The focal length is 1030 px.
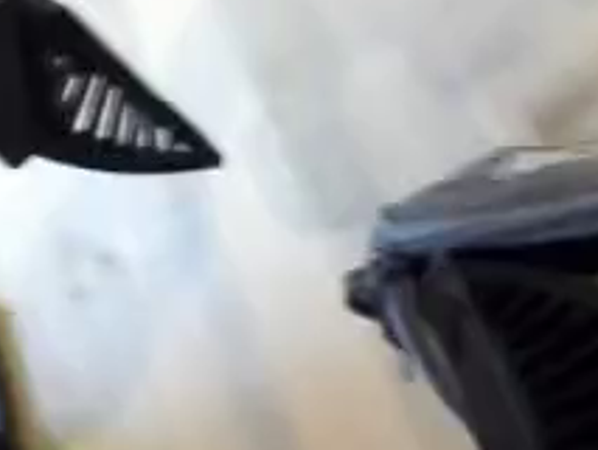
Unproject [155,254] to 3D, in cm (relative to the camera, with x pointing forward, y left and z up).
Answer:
(47.3, 6.7, -1.4)

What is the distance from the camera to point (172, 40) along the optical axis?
0.492 metres

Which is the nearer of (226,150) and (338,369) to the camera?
(338,369)

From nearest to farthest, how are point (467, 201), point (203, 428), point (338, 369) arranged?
1. point (467, 201)
2. point (338, 369)
3. point (203, 428)

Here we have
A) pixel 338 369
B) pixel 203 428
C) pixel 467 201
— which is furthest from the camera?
pixel 203 428

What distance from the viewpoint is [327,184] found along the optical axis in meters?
0.421

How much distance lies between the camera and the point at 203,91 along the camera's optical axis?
47.3 cm

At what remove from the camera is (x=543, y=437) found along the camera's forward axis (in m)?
0.134

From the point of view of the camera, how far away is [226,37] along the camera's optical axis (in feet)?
1.541

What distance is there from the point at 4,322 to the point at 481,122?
0.280 meters

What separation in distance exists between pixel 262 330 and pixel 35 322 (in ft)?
0.489

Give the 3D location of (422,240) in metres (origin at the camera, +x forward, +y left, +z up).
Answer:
(0.293, -0.034, -0.004)

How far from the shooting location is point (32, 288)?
1.716 ft

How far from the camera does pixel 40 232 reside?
1.726 ft

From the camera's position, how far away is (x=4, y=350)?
526mm

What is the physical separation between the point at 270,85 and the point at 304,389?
132 mm

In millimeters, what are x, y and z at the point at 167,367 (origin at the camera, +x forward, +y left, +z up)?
(457, 59, -63)

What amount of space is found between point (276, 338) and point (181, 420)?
2.41 inches

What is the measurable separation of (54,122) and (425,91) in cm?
15.5

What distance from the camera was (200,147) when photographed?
1.067ft

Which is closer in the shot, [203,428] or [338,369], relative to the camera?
[338,369]

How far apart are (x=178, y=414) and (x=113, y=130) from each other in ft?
0.568
